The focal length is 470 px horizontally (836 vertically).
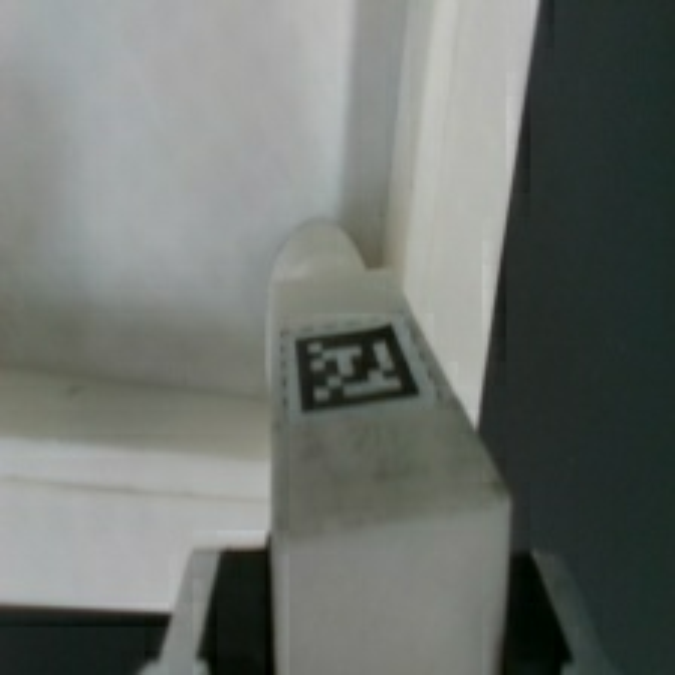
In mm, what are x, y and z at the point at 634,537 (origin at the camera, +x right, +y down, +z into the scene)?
(120, 48, 197)

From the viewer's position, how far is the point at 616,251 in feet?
0.565

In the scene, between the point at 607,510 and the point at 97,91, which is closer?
the point at 97,91

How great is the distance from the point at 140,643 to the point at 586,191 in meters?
0.179

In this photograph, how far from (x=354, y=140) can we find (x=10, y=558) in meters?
0.114

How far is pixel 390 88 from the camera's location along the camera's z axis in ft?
0.478

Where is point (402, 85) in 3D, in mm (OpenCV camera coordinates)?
(18, -41, 142)

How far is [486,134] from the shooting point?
0.126m

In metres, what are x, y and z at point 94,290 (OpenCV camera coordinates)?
(-0.074, -0.007, 0.142)

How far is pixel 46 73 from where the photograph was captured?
13.0 centimetres

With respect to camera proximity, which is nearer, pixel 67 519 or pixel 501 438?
pixel 67 519

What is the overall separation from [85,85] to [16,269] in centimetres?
3.7

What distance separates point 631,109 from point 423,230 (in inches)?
3.53

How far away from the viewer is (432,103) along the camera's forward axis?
4.80 inches

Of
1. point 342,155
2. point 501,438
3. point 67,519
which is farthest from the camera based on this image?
point 501,438

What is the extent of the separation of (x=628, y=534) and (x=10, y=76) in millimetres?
234

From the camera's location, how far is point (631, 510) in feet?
0.637

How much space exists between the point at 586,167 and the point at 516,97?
2.15 inches

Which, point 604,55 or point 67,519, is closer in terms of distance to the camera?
point 67,519

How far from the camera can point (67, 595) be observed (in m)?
0.128

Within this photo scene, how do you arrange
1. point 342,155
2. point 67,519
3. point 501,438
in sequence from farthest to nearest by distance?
point 501,438 > point 342,155 > point 67,519

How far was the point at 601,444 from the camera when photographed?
0.609ft

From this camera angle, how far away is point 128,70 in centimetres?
13.3
